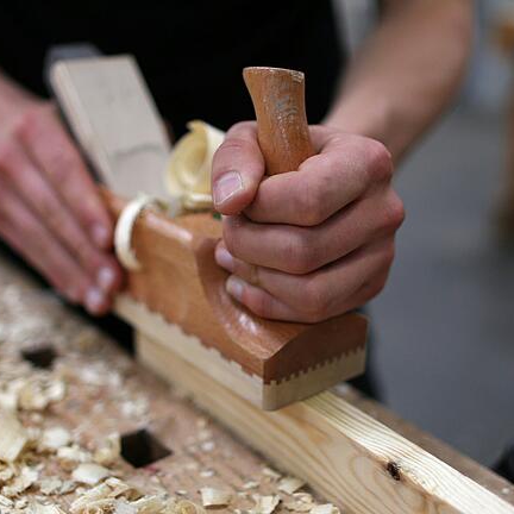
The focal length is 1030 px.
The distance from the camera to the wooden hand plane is 57 centimeters.
